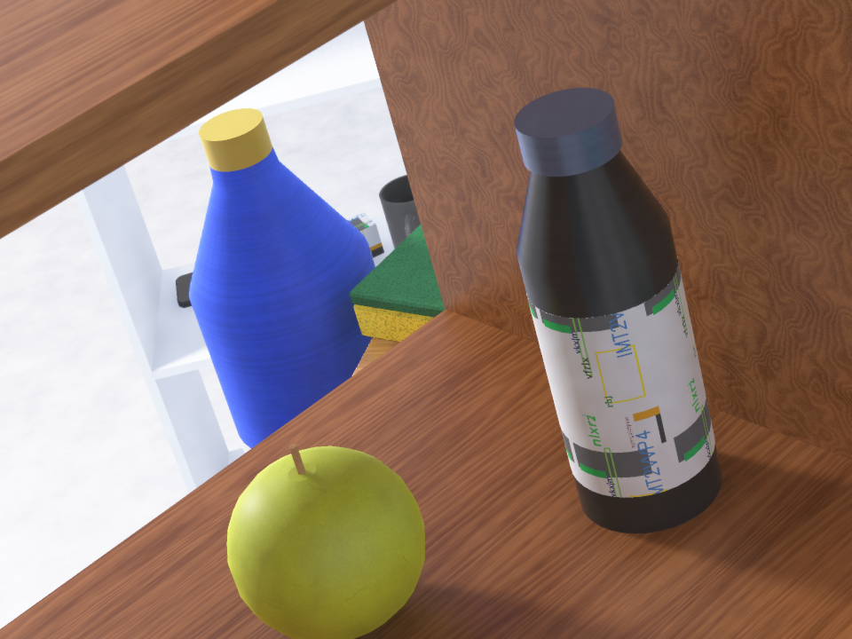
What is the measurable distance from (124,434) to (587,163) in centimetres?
227.3

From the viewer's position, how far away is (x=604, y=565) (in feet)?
2.07

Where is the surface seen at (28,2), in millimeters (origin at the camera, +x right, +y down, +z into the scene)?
(-81, -65, 406)

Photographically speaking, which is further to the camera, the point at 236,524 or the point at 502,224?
the point at 502,224

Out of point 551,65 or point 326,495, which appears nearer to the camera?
point 326,495

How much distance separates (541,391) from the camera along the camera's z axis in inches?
28.36

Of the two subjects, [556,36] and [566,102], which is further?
[556,36]

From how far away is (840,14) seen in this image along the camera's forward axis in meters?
0.55

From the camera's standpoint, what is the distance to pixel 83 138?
0.35 meters

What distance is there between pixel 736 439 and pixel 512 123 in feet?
0.43

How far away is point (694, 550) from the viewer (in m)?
0.63

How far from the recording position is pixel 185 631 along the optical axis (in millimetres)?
654

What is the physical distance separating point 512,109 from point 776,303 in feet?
0.38

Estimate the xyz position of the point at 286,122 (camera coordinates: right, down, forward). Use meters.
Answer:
(-0.247, -0.347, 3.523)

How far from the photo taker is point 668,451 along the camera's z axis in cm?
62.4

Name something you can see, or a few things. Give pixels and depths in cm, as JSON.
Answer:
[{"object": "bottle", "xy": [612, 320], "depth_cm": 59.6}]

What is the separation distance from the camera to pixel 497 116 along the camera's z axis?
2.263 feet

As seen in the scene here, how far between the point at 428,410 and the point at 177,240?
100.72 inches
